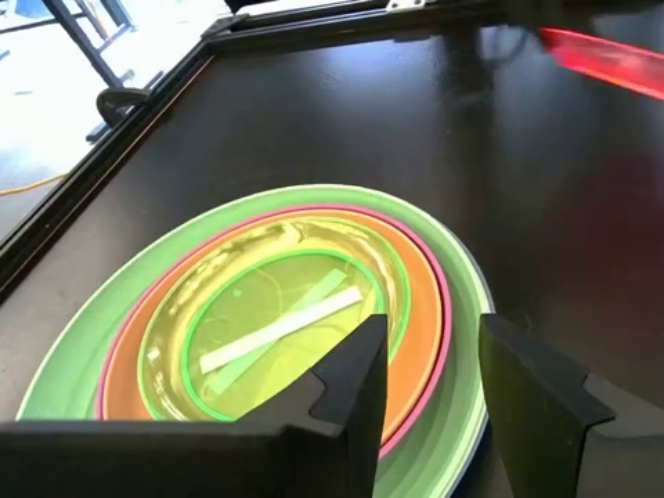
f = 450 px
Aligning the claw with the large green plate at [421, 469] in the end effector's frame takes 0.3 centimetres right and 9.3 centimetres down.
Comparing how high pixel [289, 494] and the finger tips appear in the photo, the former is lower.
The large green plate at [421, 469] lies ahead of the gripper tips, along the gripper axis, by 4.8 centimetres.
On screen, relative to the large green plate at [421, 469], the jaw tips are higher.
